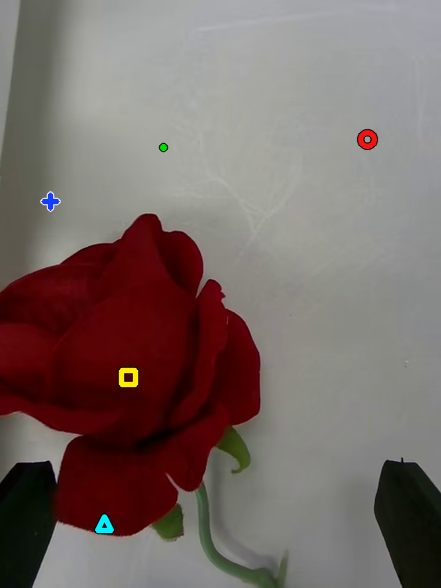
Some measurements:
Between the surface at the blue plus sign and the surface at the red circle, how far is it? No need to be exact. ~14cm
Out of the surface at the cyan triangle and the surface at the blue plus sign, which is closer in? the surface at the cyan triangle
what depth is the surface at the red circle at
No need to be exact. ~15cm
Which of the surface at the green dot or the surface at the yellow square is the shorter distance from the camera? the surface at the yellow square
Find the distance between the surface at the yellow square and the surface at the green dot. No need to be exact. ~11cm
